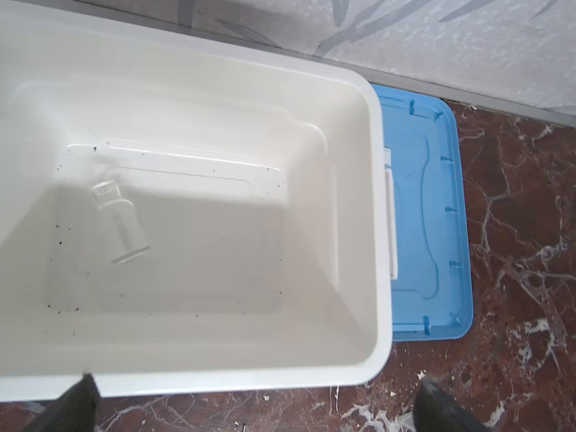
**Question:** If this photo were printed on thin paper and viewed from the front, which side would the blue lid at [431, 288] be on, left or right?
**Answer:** Right.

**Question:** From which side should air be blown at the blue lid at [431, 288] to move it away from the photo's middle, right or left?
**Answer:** Left.

